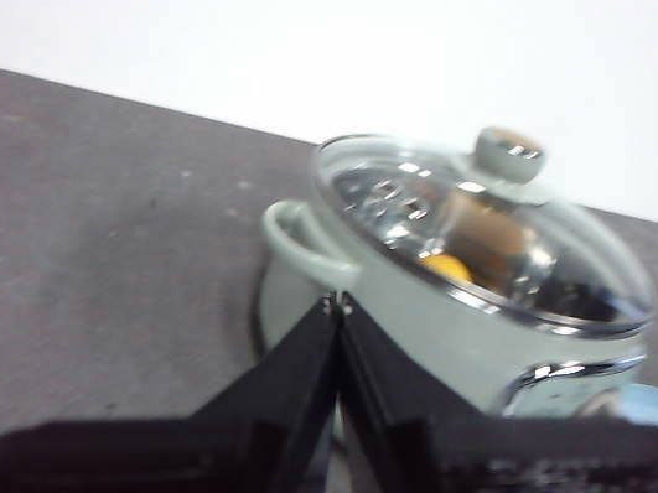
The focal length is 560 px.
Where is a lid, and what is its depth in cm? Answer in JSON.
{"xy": [540, 270], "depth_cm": 44.3}
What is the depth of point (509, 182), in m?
0.349
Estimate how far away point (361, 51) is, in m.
0.793
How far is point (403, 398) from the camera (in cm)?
8.3
